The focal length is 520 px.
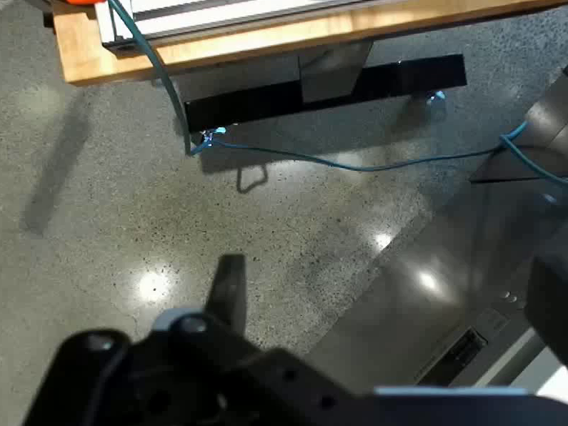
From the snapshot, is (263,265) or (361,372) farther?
(263,265)

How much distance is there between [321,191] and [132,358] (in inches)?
46.97

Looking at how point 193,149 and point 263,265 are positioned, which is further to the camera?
point 263,265

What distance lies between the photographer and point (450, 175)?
1269mm

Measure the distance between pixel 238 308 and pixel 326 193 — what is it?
116.6cm

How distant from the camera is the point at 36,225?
1.369 meters

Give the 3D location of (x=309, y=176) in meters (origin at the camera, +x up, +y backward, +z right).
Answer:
(0.091, -1.295, 0.062)

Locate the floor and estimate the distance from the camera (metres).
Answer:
[283,229], 1.305 metres

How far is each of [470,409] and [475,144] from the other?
1.262m

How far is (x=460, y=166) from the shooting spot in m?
1.266

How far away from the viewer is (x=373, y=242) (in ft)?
4.227

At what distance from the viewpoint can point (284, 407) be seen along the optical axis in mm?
83

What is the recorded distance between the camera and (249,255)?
131.5 cm

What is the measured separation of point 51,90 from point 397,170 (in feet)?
2.954

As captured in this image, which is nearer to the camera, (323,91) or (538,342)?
(538,342)

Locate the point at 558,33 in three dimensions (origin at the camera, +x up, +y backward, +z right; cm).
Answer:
(42.7, -125.6, 65.2)

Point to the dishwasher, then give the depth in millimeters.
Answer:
[428,286], 868 millimeters

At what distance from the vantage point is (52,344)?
1.375 m

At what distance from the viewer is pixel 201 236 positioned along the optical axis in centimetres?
132.7
